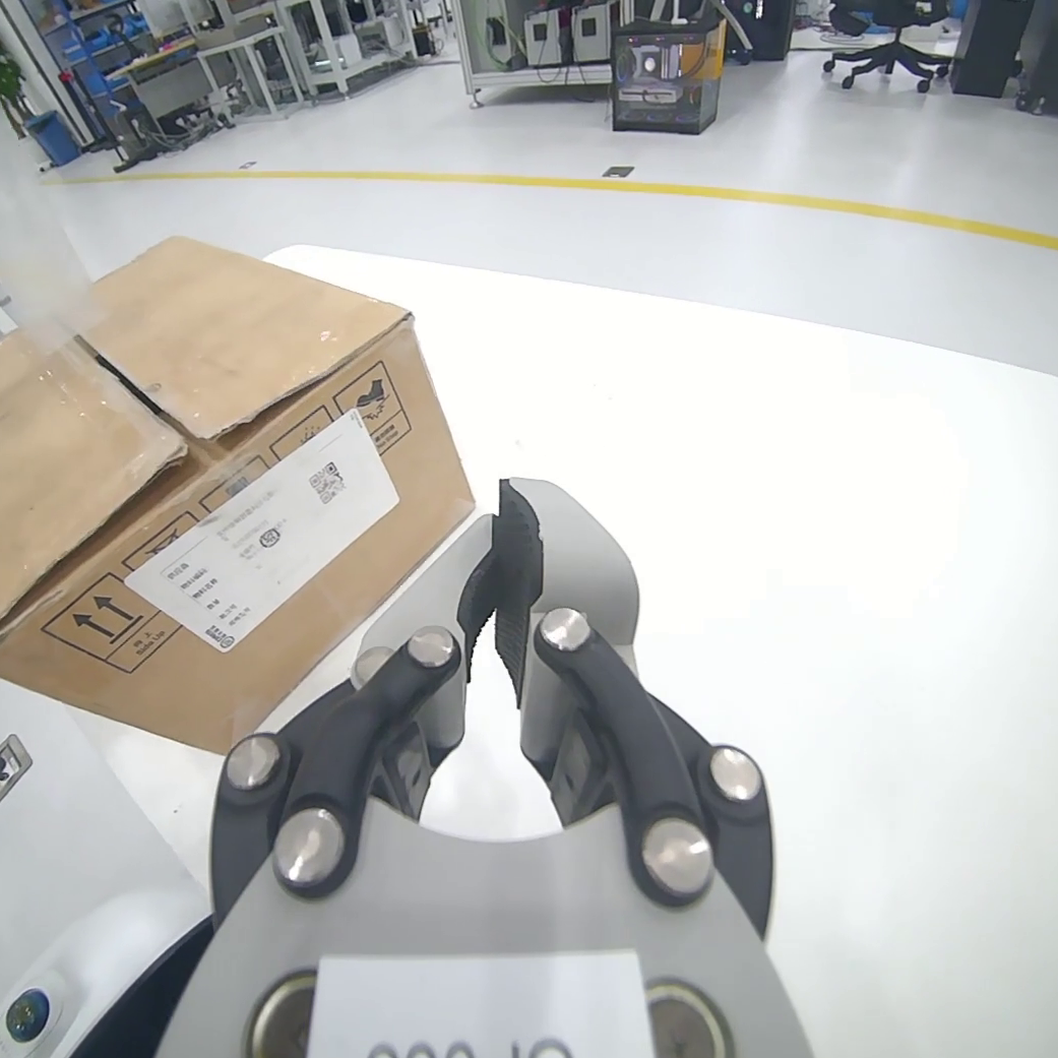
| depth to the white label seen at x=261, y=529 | 9 in |
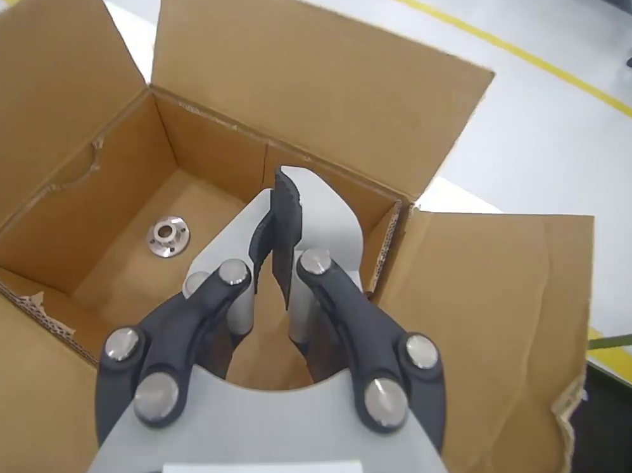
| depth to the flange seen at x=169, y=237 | 15 in |
